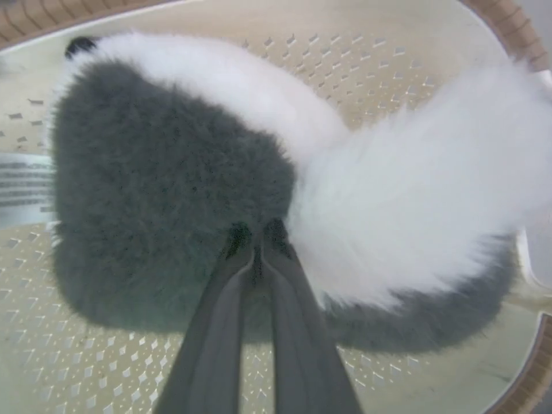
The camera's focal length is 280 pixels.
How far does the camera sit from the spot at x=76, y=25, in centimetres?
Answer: 11.1
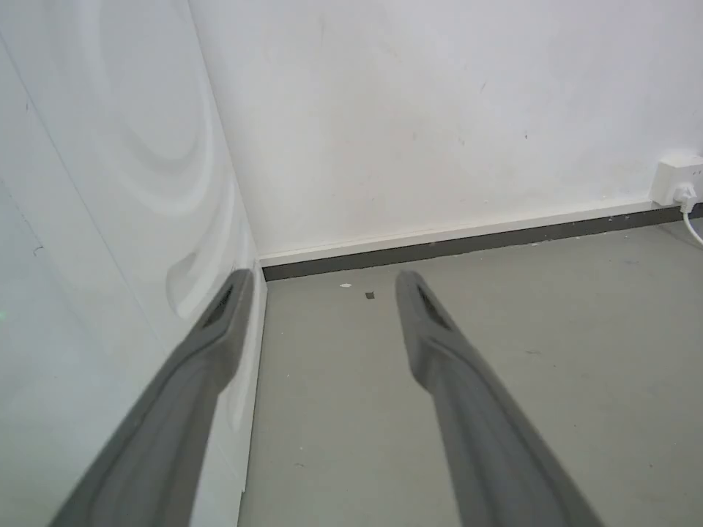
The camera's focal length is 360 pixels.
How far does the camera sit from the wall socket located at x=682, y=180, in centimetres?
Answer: 76.7
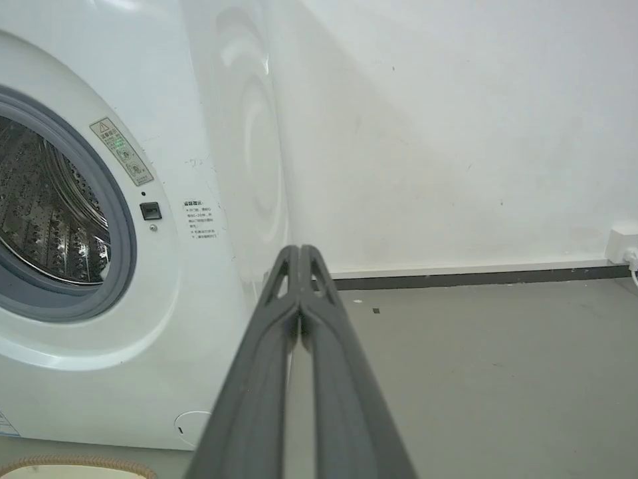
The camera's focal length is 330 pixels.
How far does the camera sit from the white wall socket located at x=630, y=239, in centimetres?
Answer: 88.2
